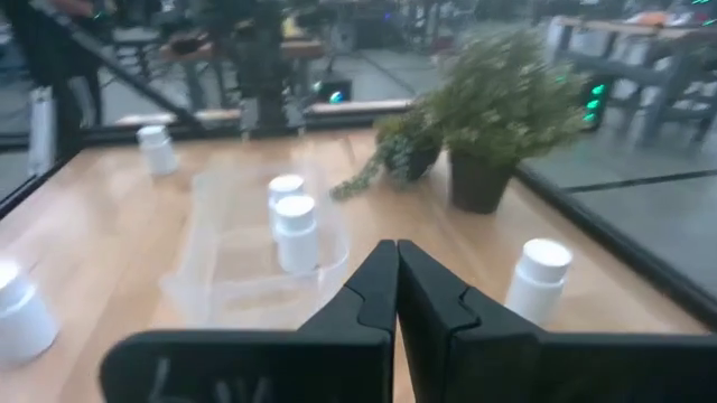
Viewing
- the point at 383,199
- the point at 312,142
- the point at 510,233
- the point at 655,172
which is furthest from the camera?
the point at 655,172

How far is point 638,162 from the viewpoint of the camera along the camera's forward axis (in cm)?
268.3

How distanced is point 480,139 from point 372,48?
420.9cm

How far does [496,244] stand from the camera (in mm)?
413

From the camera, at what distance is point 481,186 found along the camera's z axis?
445 mm

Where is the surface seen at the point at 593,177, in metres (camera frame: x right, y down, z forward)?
(1.649, -0.169, 2.483)

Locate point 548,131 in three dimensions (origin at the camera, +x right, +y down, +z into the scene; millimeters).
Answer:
(189, -69, 352)

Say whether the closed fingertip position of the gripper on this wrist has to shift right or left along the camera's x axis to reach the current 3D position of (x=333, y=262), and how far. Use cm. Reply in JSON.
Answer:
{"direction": "left", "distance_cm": 3.6}

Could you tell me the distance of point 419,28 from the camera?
13.559ft

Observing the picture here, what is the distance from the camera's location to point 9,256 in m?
0.39

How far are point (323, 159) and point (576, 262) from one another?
1.310 ft

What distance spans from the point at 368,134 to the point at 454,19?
3.96m

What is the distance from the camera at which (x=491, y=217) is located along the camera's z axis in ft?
1.52

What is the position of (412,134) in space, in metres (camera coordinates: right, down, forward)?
(0.075, -0.090, 0.486)

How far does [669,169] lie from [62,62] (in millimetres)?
3428

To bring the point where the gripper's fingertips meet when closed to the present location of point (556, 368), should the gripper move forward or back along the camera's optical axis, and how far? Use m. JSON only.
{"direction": "back", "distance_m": 0.075}

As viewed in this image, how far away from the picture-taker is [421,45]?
4225 mm

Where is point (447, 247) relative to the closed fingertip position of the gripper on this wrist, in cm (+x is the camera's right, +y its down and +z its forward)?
(9.2, 3.4, 29.7)

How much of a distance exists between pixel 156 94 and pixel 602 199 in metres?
2.48

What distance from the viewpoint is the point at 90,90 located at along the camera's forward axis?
0.65m

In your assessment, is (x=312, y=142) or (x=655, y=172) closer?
(x=312, y=142)

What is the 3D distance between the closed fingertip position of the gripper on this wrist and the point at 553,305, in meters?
0.25

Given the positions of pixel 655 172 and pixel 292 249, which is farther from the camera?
pixel 655 172

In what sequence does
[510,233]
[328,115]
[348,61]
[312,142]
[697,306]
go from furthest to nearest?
[348,61] > [328,115] > [312,142] > [510,233] > [697,306]

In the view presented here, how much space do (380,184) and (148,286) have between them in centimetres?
32.5

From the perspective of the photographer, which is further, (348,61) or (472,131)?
(348,61)

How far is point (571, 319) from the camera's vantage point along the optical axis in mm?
316
